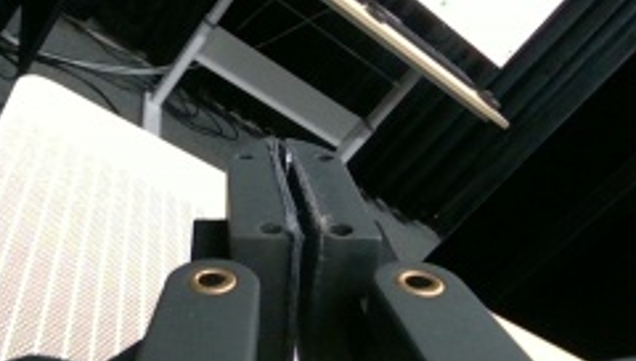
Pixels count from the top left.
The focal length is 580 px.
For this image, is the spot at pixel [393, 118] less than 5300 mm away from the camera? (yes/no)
Yes.
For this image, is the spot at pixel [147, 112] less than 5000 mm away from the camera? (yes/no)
Yes.
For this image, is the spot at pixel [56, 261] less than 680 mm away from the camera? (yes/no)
Yes.
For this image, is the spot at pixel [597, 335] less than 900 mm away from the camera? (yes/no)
No.
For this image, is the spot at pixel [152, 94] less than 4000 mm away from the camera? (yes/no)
Yes.
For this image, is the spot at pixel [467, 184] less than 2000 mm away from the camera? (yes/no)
No.
